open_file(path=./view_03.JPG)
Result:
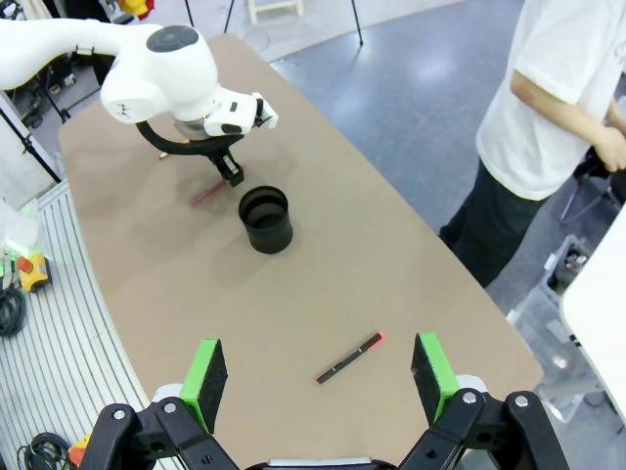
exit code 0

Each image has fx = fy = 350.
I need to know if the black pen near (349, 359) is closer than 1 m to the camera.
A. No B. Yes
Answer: B.
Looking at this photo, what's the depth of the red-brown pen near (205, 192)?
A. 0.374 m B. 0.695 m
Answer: B.
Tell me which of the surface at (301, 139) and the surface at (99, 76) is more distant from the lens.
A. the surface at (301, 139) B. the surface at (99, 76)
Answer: B.
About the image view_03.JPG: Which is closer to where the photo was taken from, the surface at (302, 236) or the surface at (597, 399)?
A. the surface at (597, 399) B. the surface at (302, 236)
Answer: B.
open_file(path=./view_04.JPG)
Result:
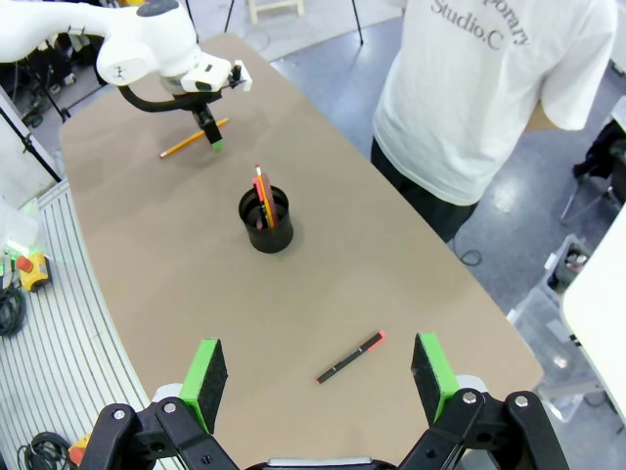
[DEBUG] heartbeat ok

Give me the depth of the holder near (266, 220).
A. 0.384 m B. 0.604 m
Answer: B.
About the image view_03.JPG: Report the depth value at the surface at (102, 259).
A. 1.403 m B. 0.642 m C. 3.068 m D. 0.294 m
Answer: B.
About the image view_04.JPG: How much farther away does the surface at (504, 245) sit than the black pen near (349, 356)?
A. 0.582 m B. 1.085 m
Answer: B.
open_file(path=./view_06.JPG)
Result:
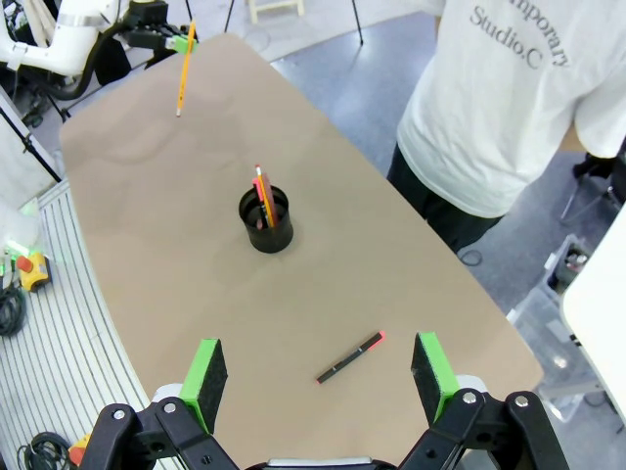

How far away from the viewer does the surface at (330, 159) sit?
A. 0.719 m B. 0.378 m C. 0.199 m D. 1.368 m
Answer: A.
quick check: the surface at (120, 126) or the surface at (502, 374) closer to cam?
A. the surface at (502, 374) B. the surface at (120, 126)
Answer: A.
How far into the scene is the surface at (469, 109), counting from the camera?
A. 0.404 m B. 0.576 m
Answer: B.
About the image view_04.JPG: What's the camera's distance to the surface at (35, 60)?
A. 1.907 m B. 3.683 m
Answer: A.
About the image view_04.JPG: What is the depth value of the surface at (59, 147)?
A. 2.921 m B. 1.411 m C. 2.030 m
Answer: C.
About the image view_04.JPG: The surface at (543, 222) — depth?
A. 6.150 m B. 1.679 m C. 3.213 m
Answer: B.
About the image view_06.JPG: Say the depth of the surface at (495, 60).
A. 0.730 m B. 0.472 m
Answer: B.
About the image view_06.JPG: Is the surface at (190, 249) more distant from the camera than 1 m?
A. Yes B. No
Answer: B.
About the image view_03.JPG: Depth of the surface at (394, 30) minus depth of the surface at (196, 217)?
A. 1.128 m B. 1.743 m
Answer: B.
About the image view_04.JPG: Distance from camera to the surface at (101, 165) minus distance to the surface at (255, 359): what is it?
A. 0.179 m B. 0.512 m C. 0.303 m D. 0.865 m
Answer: A.
